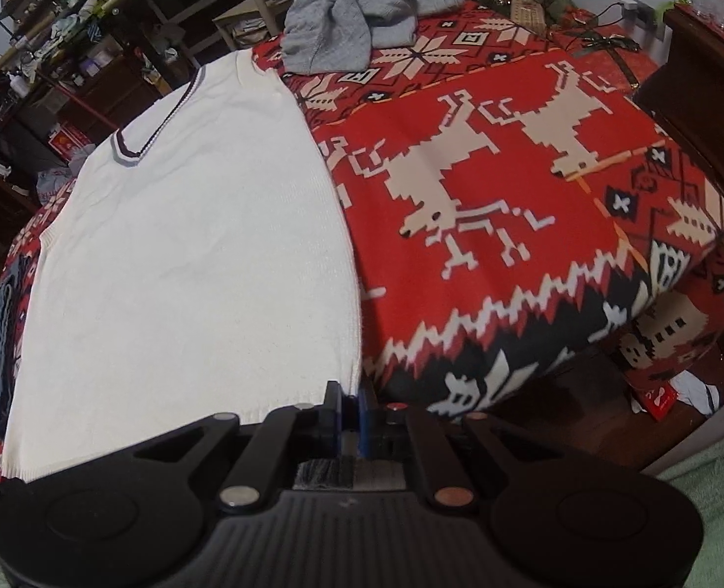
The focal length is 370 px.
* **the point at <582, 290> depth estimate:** 6.7 inches.
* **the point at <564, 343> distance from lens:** 6.6 inches.
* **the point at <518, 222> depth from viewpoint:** 7.9 inches.
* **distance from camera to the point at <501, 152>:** 8.9 inches.
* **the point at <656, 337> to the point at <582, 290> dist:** 8.3 inches.
